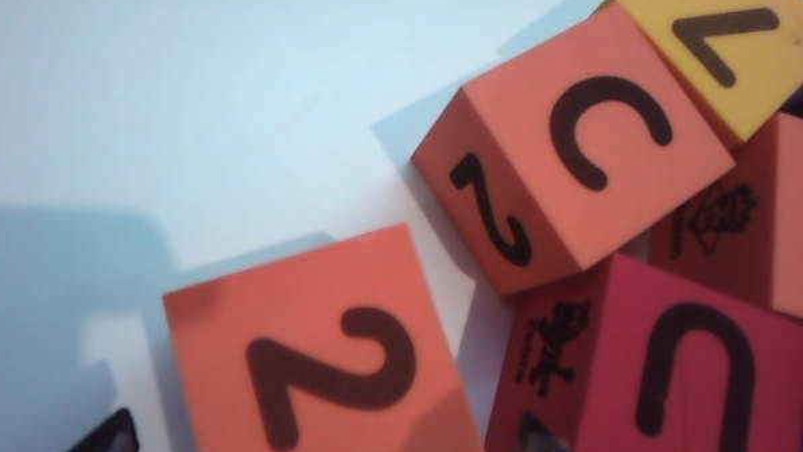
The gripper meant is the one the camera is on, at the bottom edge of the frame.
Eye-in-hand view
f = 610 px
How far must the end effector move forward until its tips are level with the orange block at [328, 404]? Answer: approx. 1.6 centimeters
